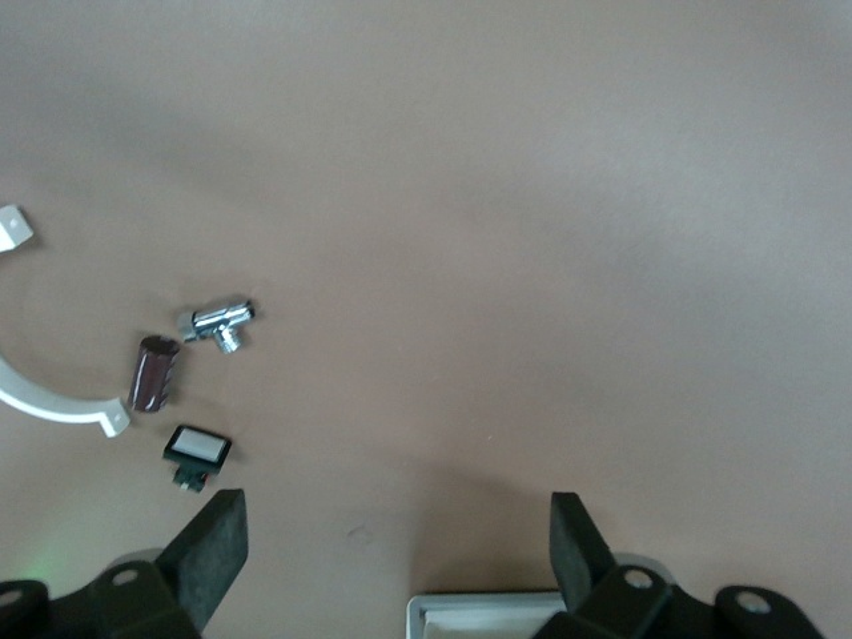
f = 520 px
Does the curved white clip appear to the left or to the right of the small chrome fitting in the frame?
Options: right | left
Answer: left
Which horizontal direction must the dark red cylinder itself travel to be centred in the picture?
Options: left | right
Answer: right
